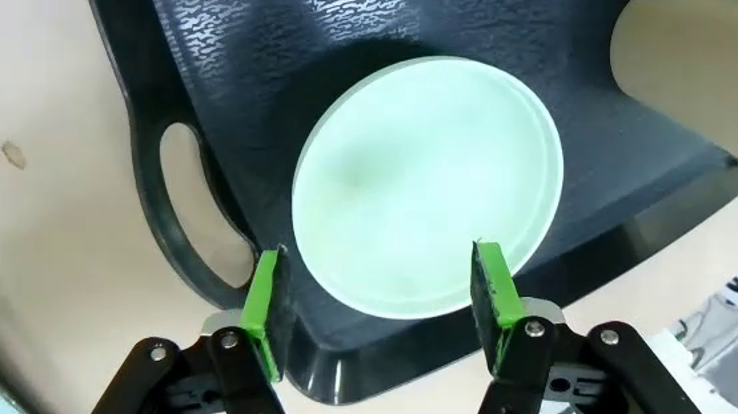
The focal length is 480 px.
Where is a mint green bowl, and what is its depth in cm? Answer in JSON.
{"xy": [436, 157], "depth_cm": 20.0}
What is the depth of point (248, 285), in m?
0.222
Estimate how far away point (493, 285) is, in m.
0.123
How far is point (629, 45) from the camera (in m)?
0.243
